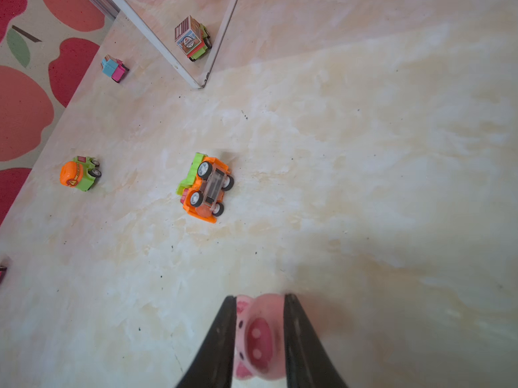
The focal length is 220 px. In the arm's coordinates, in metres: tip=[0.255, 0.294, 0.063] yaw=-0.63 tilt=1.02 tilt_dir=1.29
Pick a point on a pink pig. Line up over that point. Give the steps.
Pink pig: at (259, 352)
Going straight down, the gripper lands at: (258, 306)
Error right in the picture ≈ 0.000 m
Error up in the picture ≈ -0.015 m
Picture right, in the arm's axes = (cos(yaw), sin(yaw)) = (cos(-0.63), sin(-0.63)) = (0.808, -0.589)
Picture up, in the arm's axes = (-sin(yaw), cos(yaw)) = (0.589, 0.808)
Move = error right · picture right + error up · picture up = 0.000 · (0.808, -0.589) + (-0.015) · (0.589, 0.808) = (-0.009, -0.012) m
Target = tip + move = (0.255, 0.294) + (-0.009, -0.012) = (0.246, 0.282) m
Distance to move = √((-0.009)² + (-0.012)²) = 0.015 m
Lined up before moving (within 0.02 m)? 0.015 < 0.02, so yes
